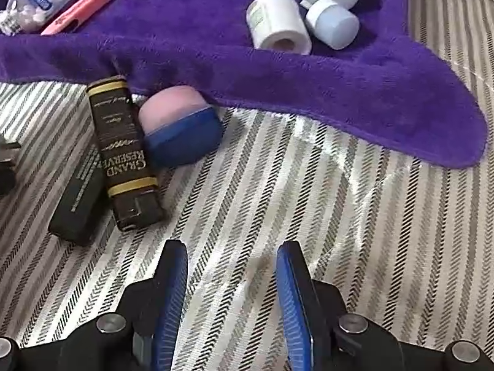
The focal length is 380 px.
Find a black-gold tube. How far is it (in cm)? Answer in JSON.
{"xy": [130, 179], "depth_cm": 16.3}
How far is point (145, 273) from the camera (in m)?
0.153
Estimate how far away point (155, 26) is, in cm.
23.5
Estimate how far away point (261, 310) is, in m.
0.138
